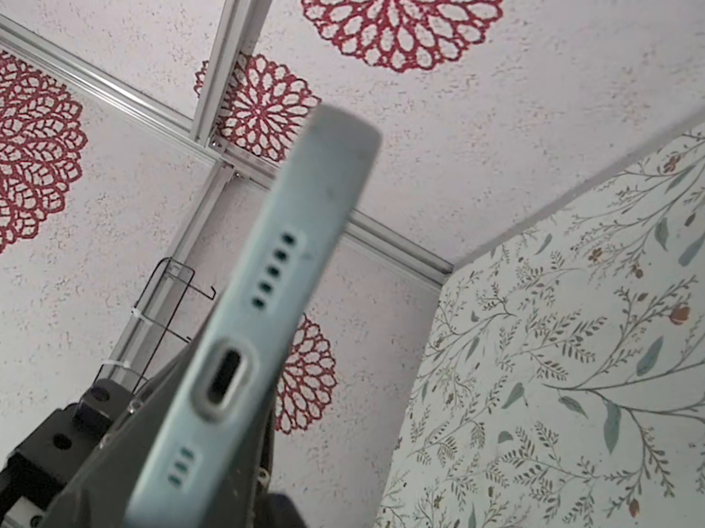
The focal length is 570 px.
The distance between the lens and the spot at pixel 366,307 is 93.1 cm.
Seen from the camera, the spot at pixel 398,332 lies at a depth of 93.7 cm.
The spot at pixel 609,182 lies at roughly 66.0 cm from the camera.
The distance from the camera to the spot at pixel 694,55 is 58.7 cm.
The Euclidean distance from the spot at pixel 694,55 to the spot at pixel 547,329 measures 25.4 cm.
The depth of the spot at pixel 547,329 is 63.6 cm.
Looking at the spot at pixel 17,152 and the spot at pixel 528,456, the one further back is the spot at pixel 17,152.
